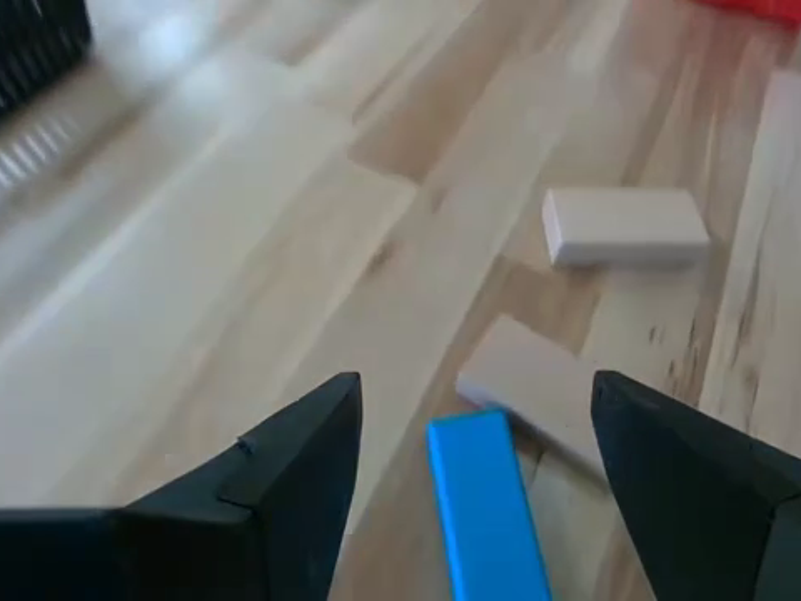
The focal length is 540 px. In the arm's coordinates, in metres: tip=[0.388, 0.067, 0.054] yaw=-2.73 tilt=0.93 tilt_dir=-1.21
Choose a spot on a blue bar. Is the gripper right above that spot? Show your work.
Blue bar: at (483, 505)
Spot straight below the gripper: (459, 480)
Error right in the picture ≈ 0.007 m
Error up in the picture ≈ -0.007 m
Picture right, in the arm's axes = (cos(yaw), sin(yaw)) = (cos(-2.73), sin(-2.73)) = (-0.916, -0.400)
Picture up, in the arm's axes = (-sin(yaw), cos(yaw)) = (0.400, -0.916)
Move = error right × picture right + error up × picture up = 0.007 × (-0.916, -0.400) + (-0.007) × (0.400, -0.916) = (-0.009, 0.004) m
Target = tip + move = (0.388, 0.067) + (-0.009, 0.004) = (0.379, 0.071) m
Length of the move = √((-0.009)² + 0.004²) = 0.010 m
Lined up (within 0.02 m)? 0.010 < 0.02, so yes
